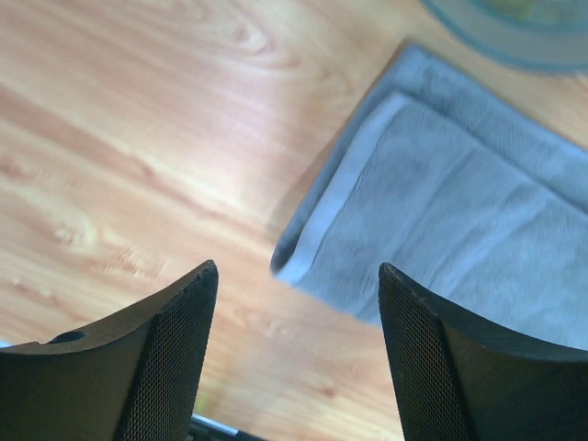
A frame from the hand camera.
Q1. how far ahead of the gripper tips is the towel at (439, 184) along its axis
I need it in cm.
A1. About 9.9 centimeters

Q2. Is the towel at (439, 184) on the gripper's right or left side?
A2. Right

